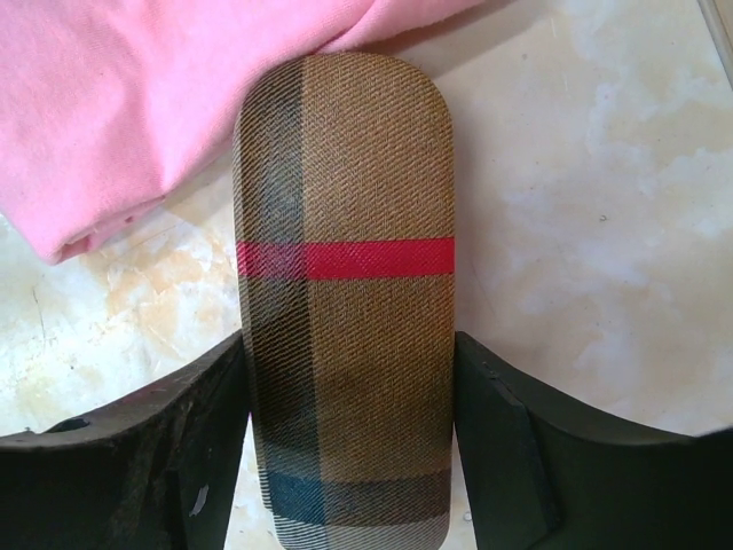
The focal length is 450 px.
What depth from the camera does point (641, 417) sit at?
0.147 m

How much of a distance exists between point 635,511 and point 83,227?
147 millimetres

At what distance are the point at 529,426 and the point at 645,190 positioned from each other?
9.4 cm

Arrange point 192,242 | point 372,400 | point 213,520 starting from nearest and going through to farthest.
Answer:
1. point 213,520
2. point 372,400
3. point 192,242

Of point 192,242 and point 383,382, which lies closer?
point 383,382

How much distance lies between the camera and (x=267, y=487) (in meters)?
0.136

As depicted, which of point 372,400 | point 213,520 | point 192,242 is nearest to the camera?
point 213,520

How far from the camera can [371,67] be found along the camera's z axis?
11.1 centimetres

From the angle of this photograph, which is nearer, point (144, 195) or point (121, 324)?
point (144, 195)

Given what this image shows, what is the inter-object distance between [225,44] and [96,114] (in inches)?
1.84

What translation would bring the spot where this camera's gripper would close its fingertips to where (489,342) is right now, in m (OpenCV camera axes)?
(0.045, 0.001, 0.001)

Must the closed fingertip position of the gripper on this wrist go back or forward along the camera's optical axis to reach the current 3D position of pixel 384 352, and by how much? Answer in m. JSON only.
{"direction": "back", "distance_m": 0.030}

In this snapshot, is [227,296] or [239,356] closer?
[239,356]

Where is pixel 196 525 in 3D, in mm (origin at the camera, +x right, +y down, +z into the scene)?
(-35, 50, 91)

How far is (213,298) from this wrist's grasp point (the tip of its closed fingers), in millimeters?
55

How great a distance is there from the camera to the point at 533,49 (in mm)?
129

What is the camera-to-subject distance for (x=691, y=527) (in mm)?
45

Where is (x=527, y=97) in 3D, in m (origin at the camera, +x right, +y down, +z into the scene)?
(0.048, -0.054, 0.132)

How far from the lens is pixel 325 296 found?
0.380 ft

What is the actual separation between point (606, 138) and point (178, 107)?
4.95 inches

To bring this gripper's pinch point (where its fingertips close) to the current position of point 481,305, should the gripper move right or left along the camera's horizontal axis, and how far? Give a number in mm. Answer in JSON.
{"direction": "right", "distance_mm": 42}

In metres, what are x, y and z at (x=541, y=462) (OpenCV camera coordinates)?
(0.028, 0.030, 0.072)

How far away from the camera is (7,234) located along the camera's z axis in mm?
172

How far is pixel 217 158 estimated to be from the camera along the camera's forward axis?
13.8 centimetres

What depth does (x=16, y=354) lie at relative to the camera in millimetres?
184

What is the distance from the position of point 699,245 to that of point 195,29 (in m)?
0.160

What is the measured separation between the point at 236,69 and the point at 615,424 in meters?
0.120
